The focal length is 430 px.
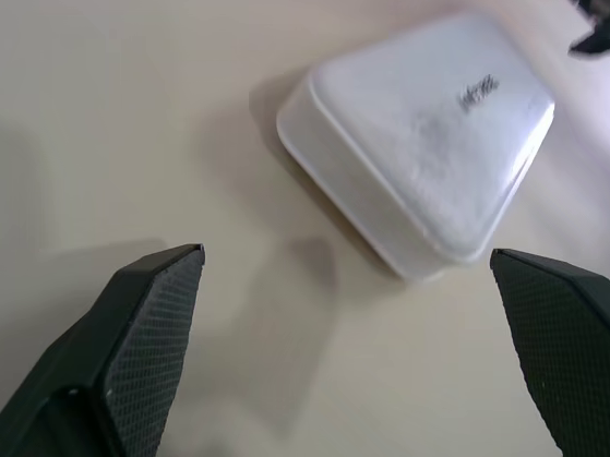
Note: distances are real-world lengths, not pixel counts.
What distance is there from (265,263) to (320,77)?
2.43 inches

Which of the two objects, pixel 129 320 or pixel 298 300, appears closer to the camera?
pixel 129 320

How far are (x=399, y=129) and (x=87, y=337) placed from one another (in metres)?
0.116

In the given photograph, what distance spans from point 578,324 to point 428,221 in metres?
0.072

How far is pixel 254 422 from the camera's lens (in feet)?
0.365

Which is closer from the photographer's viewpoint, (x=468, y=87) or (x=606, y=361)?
(x=606, y=361)

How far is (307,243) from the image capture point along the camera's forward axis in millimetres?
150

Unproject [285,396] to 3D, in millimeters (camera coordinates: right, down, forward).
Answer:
(-5, 47, 120)

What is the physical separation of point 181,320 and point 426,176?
0.093 metres

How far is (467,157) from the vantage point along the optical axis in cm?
16.0

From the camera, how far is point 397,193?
13.6 centimetres

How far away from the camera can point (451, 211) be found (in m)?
0.142

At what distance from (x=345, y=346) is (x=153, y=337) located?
0.080 metres

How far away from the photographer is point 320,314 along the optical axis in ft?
0.459

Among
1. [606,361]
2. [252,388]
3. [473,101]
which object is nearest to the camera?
[606,361]

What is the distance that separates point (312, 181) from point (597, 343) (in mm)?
114

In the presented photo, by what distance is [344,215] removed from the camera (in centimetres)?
16.4

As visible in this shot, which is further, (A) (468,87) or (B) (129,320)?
(A) (468,87)

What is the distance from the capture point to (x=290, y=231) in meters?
0.148

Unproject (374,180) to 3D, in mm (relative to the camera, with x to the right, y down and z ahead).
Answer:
(22, -15, 137)

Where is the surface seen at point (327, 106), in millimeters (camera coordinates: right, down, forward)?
(7, -38, 135)

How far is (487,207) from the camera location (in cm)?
15.4

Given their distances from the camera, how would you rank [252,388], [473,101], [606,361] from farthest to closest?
[473,101], [252,388], [606,361]
